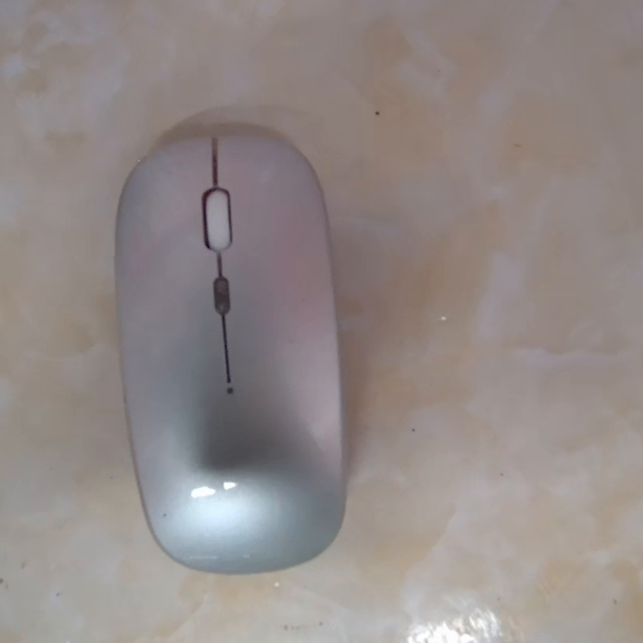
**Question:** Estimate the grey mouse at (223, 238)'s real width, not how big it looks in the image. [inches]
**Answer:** 2.2 inches.

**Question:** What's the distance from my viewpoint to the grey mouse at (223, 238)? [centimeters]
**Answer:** 13.4 centimeters.

